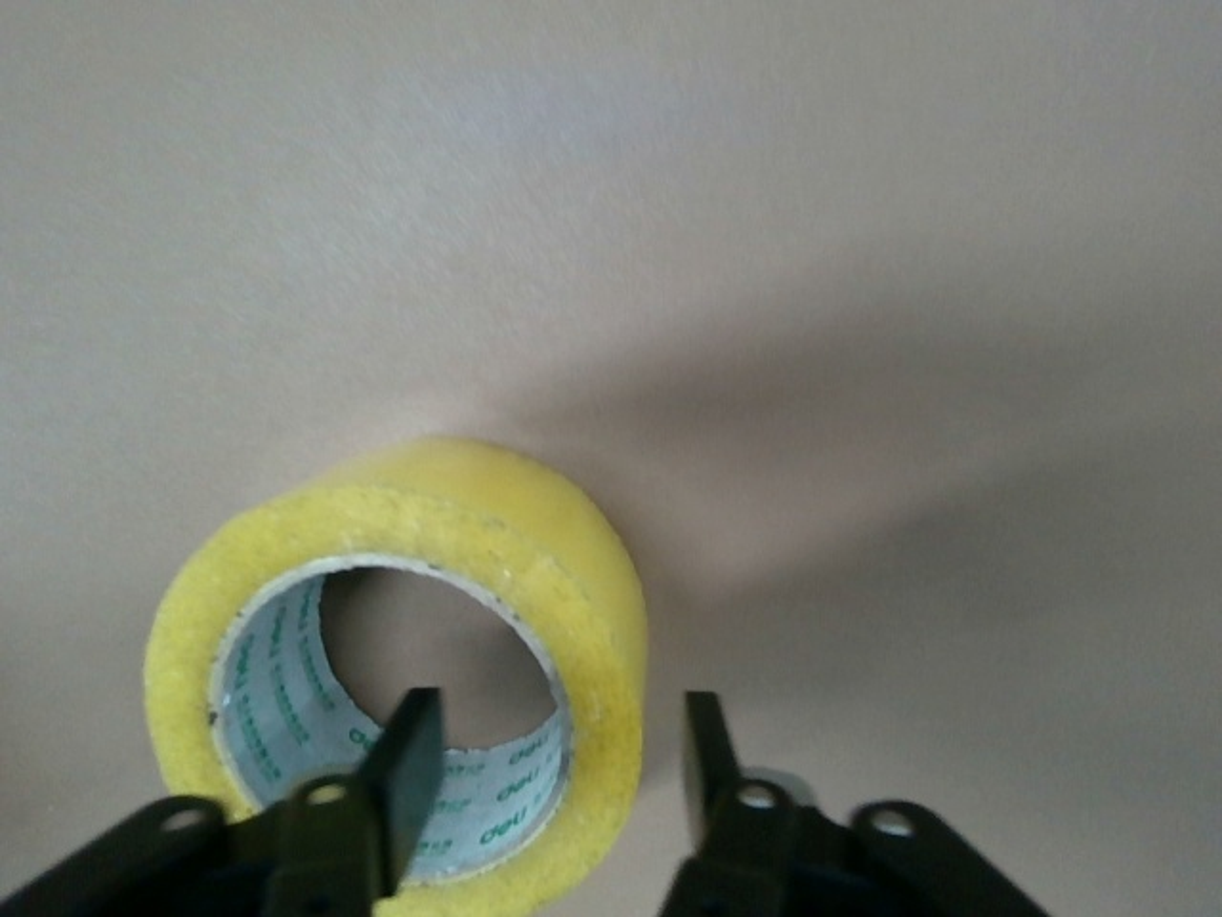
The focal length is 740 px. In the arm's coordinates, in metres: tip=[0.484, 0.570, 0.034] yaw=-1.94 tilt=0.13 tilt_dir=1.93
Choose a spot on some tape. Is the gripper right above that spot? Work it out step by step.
Tape: pixel (252, 715)
Going straight down, the gripper lands at: (567, 730)
Gap right in the picture: about -0.073 m
Gap up in the picture: about 0.002 m
Picture right, in the arm's axes = (cos(yaw), sin(yaw)) = (cos(-1.94), sin(-1.94)) = (-0.361, -0.933)
Picture up, in the arm's axes = (-sin(yaw), cos(yaw)) = (0.933, -0.361)
Move = gap right * picture right + gap up * picture up = -0.073 * (-0.361, -0.933) + 0.002 * (0.933, -0.361) = (0.028, 0.067) m
Target = tip + move = (0.484, 0.570) + (0.028, 0.067) = (0.512, 0.637) m
Length of the move = sqrt(0.028^2 + 0.067^2) = 0.073 m
Lined up (within 0.02 m)? 0.073 >= 0.02, so no
